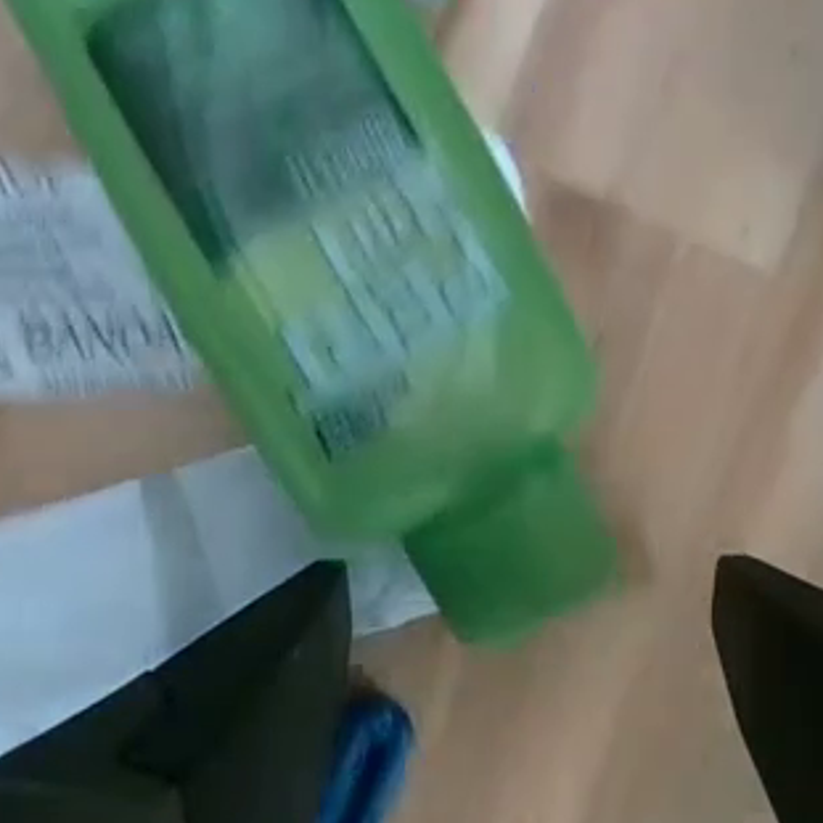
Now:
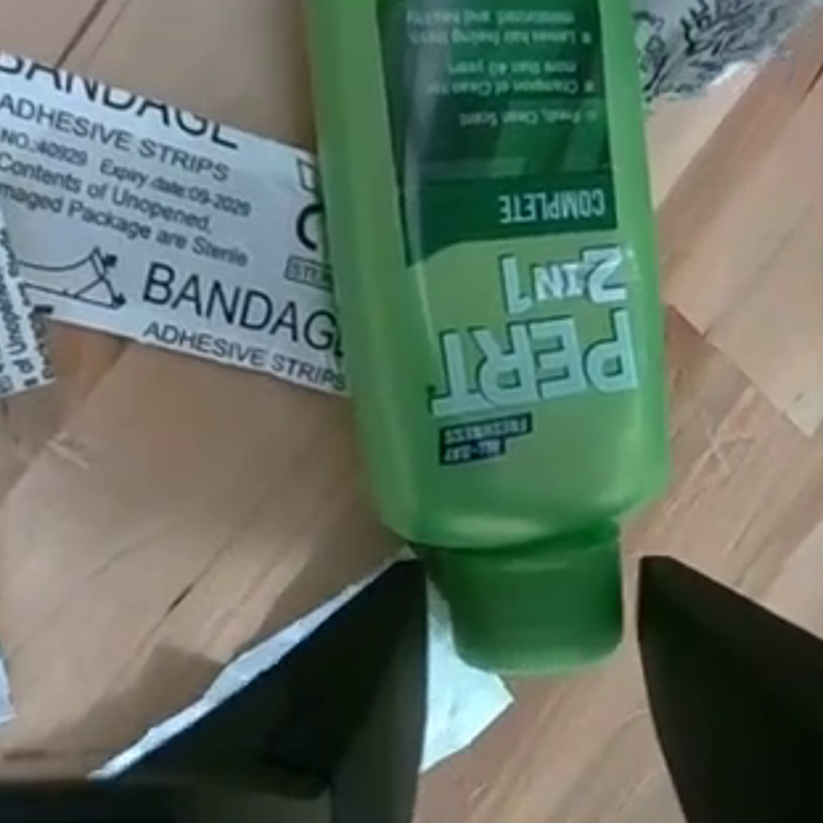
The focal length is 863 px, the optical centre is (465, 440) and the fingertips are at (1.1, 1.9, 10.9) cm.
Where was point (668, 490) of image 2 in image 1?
[618, 376]
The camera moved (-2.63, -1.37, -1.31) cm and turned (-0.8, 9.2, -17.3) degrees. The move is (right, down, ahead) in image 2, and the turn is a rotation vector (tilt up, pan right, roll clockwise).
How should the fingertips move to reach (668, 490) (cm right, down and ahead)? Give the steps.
Match in image 1: (618, 376)
Lens distortion: small
Corrected for the turn = (618, 376) rotated by (0.8, -9.2, 17.3) degrees = (494, 392)
Disparity in x = 494 - 668 = -174 px
Pixels from centre = 494 - 465 = 29 px
Depth = (focal length * move right - pixels from centre * move ahead) / disparity = (863 * (-2.63) - 29 * (-1.31)) / (-174) = (-2269.69 - (-37.99)) / (-174) = -2231.7 / (-174) = 12.8 cm
Right of the camera = (x - centre x) * depth / focal length = (668 - 465) * 12.8 / 863 = 3.0 cm
Down from the camera = (y - centre y) * depth / focal length = (490 - 440) * 12.8 / 863 = 0.7 cm
From the fingertips = (right, down, depth) - fingertips = (3.0, 0.7, 12.8) - (1.1, 1.9, 10.9) = (1.9, -1.2, 1.9) cm
Between the fingers? no
